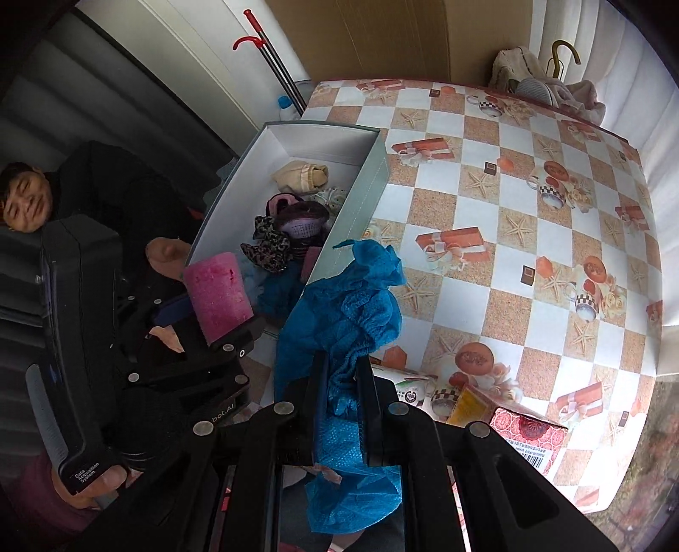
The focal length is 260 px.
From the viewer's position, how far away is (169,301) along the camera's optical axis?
173mm

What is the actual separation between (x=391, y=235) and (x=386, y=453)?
323 millimetres

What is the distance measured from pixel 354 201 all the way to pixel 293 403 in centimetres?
26.1

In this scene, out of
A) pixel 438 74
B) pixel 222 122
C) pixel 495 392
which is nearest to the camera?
pixel 495 392

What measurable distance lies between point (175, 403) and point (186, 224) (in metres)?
0.708

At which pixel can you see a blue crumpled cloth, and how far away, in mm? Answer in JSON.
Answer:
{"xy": [352, 310], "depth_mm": 113}

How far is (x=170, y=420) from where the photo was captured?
0.300 feet

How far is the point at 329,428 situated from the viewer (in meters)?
0.104

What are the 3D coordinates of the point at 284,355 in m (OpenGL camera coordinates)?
(-0.027, -0.031, -0.120)

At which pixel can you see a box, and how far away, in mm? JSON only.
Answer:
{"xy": [244, 187], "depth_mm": 379}

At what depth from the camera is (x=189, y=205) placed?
108.7 cm

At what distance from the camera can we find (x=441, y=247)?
333 millimetres

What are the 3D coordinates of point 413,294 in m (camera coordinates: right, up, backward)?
(0.093, -0.006, -0.331)

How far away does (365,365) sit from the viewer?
4.10 inches

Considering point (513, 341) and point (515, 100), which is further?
point (515, 100)

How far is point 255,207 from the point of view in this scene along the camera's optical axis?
42.1 centimetres

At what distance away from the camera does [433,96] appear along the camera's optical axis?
0.380 meters

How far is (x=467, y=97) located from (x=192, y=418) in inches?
23.21

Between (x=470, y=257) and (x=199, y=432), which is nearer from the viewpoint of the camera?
(x=199, y=432)
